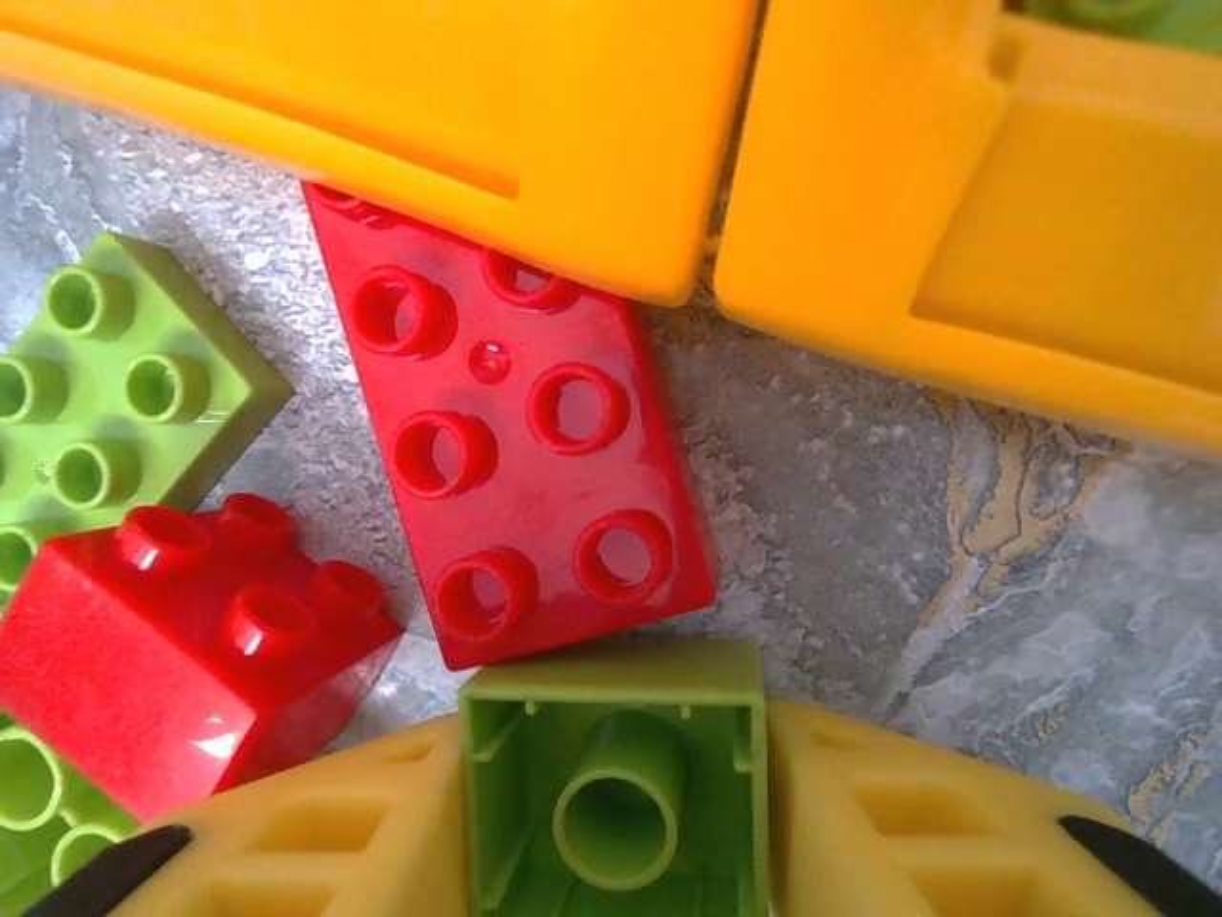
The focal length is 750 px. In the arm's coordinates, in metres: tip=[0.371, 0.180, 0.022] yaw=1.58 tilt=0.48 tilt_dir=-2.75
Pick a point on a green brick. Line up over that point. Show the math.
Green brick: at (617, 759)
Spot straight below the gripper: (622, 741)
Offset right in the image ≈ 0.002 m
Offset up in the image ≈ 0.004 m
Image right, in the arm's axes = (cos(yaw), sin(yaw)) = (cos(1.58), sin(1.58)) = (-0.009, 1.000)
Image up, in the arm's axes = (-sin(yaw), cos(yaw)) = (-1.000, -0.009)
Move = offset right · image right + offset up · image up = 0.002 · (-0.009, 1.000) + 0.004 · (-1.000, -0.009) = (-0.004, 0.002) m
Target = tip + move = (0.371, 0.180) + (-0.004, 0.002) = (0.367, 0.182) m
Distance to move = √((-0.004)² + 0.002²) = 0.004 m
Already lined up (within 0.02 m)? 0.004 < 0.02, so yes
